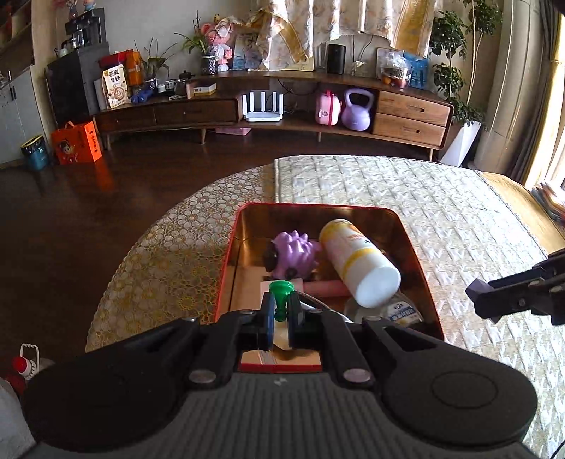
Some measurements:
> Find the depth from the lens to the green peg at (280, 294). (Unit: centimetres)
15 cm
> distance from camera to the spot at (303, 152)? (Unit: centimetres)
160 cm
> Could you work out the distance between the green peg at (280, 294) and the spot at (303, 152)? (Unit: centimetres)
156 cm
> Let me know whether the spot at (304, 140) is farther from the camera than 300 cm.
No
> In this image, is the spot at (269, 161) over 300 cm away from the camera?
No
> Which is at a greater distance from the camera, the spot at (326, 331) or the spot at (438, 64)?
The spot at (438, 64)
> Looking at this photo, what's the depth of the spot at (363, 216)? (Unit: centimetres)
30 cm
